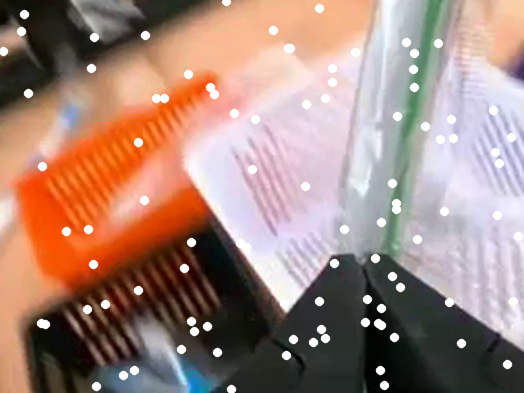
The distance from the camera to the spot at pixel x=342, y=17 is 57.1 cm.
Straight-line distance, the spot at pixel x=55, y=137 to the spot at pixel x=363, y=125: 49.7 cm.
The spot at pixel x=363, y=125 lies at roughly 11.0 cm from the camera.
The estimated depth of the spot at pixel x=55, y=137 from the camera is 56.8 cm.
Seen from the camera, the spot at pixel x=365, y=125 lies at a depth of 11.0 cm.
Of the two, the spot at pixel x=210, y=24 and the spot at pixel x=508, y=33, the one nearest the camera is the spot at pixel x=508, y=33.
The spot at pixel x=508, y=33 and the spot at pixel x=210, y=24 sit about 28.5 cm from each other.
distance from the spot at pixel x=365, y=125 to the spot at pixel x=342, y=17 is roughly 48.6 cm
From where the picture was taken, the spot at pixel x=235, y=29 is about 61.6 cm away.
